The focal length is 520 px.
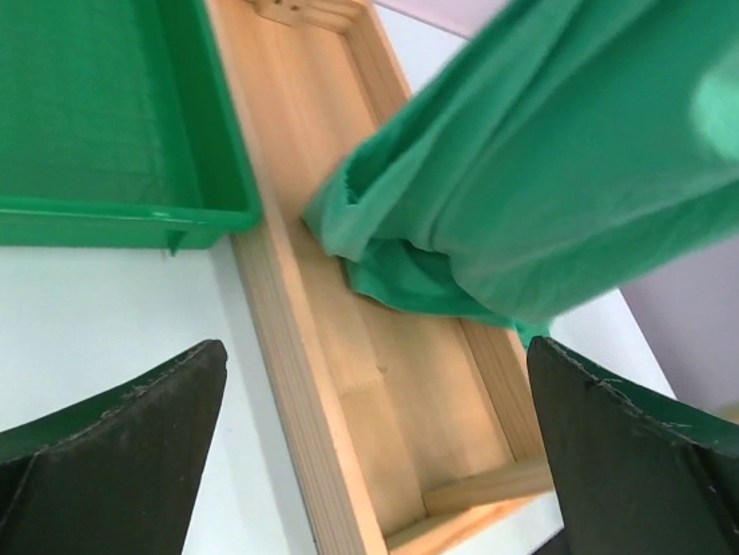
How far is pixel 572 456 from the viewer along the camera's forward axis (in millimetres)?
113

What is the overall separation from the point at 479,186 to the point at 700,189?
0.378ft

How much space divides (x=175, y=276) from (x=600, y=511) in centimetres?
33.1

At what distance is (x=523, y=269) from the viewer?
15.23 inches

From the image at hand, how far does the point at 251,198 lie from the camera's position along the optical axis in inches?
14.37

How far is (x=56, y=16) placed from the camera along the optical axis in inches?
16.30

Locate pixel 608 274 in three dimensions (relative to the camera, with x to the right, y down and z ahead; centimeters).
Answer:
(17.0, -0.2, 36.5)

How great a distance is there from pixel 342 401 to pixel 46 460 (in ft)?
1.10

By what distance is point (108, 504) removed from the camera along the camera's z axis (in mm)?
87

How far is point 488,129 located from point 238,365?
0.23 m

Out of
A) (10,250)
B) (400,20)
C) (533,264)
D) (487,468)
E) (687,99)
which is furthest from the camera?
(400,20)

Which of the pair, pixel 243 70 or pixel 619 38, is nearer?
pixel 619 38

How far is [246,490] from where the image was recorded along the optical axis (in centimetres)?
33.3

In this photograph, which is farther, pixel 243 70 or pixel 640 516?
pixel 243 70

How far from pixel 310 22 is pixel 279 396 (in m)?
0.45

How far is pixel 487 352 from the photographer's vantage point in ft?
1.65

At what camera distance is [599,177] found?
0.846 feet

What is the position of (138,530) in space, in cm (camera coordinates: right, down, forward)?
(-4.3, 4.7, 9.7)

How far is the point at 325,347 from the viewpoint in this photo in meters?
0.41

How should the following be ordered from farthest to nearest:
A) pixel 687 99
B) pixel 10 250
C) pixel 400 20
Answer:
pixel 400 20, pixel 10 250, pixel 687 99

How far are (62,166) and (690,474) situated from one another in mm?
399

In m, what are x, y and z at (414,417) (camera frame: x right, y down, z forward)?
(0.038, 0.118, 0.435)

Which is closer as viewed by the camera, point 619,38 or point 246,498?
point 619,38
